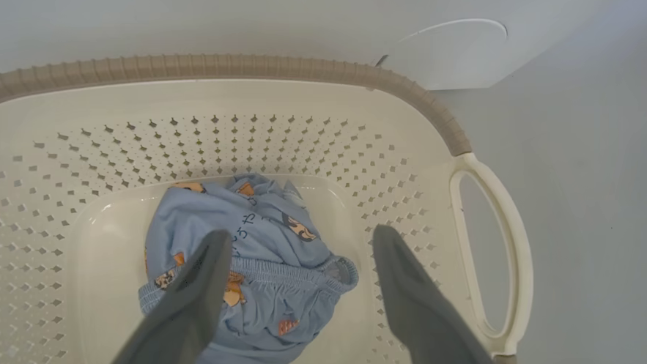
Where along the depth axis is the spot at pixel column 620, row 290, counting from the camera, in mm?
roughly 400mm
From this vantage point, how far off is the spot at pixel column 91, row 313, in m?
roughly 0.264m
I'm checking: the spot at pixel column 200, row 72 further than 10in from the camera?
no
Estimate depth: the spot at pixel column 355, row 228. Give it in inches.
roughly 12.9in
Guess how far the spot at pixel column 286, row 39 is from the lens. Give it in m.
roughly 0.224m
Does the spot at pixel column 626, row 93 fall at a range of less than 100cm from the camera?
yes
